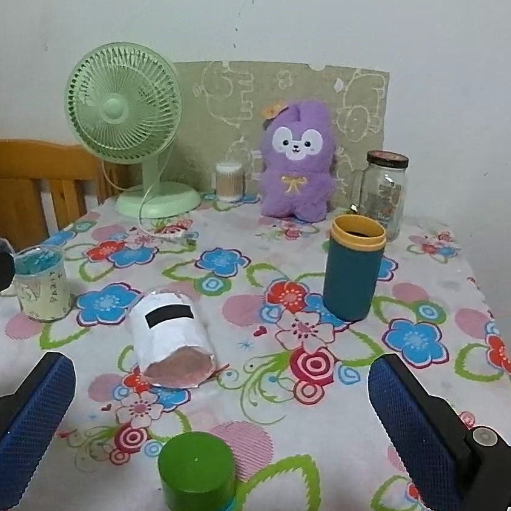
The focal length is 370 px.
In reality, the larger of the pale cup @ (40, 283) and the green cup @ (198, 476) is the pale cup.
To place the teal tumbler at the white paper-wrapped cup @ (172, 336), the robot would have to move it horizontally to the left in the image.
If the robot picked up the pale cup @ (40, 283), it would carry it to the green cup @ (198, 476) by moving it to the right in the frame.
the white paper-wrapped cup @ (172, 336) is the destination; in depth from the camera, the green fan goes closer
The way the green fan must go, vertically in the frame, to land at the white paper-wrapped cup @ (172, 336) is down.
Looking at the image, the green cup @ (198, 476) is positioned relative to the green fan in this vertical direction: down.
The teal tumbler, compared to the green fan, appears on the right side in the image.
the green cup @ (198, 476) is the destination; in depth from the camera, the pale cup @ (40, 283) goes closer
